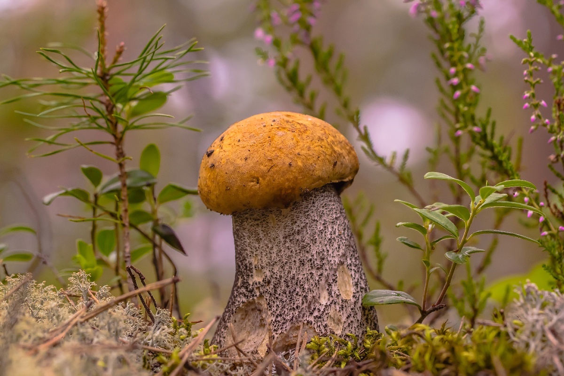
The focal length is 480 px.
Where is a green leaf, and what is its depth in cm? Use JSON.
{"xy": [503, 233], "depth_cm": 16.2}
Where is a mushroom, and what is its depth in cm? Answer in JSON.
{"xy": [285, 231], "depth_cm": 19.1}
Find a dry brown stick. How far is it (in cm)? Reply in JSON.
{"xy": [129, 296], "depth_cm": 14.8}
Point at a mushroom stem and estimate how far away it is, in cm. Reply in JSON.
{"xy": [295, 275], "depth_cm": 19.0}
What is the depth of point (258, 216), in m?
0.192
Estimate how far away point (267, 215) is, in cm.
19.2
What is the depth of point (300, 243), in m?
0.191
